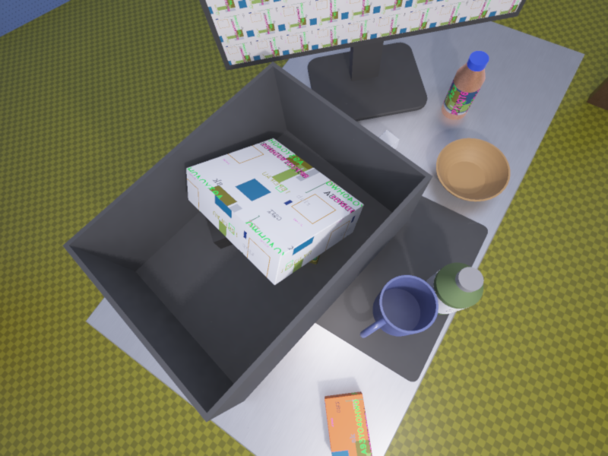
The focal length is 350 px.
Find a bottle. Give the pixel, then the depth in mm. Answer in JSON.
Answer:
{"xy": [457, 287], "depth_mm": 458}

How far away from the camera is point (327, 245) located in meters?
0.528

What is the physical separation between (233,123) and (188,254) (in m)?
0.244

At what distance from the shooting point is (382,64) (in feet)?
2.378

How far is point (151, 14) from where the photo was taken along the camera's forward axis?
2123mm

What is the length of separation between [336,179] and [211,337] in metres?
0.350

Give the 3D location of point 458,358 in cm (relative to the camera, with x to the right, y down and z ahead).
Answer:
(59.8, 50.4, 136.6)

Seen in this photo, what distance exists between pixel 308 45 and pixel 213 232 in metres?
0.358

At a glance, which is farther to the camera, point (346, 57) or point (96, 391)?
point (96, 391)

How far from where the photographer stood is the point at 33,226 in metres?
1.715

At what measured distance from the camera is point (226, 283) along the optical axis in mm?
608

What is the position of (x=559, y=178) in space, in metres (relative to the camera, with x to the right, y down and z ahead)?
(1.137, -0.221, 1.570)

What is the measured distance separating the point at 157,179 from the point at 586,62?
2.169 m

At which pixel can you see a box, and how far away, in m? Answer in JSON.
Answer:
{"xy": [347, 425], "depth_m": 0.499}

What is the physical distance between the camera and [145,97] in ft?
6.290

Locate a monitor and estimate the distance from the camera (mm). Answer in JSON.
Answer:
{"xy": [344, 27], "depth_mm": 584}

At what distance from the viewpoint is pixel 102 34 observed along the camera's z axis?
210.1 centimetres

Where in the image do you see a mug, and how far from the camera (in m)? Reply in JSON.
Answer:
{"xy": [403, 307], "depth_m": 0.570}

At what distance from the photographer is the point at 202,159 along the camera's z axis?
56.5cm

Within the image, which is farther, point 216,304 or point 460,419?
point 460,419

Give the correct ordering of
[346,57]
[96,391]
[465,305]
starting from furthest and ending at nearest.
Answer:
[96,391] > [346,57] > [465,305]
